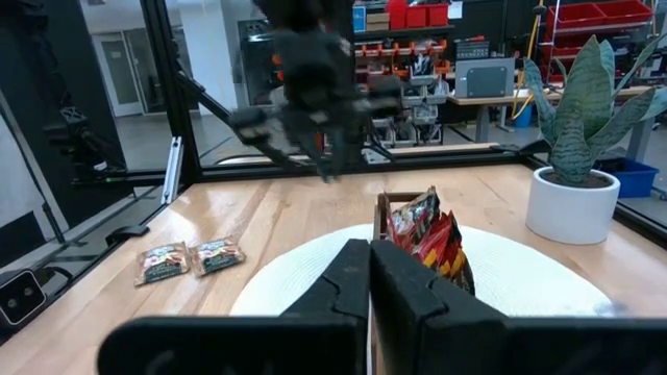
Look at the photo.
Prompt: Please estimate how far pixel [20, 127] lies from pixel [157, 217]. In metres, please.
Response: About 2.516 m.

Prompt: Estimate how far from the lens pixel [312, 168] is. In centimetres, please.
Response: It's about 74.6 cm away.

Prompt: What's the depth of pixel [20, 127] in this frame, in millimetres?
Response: I'd say 2283 mm.

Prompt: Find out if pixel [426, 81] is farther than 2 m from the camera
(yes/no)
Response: yes

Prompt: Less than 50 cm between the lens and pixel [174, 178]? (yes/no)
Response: no

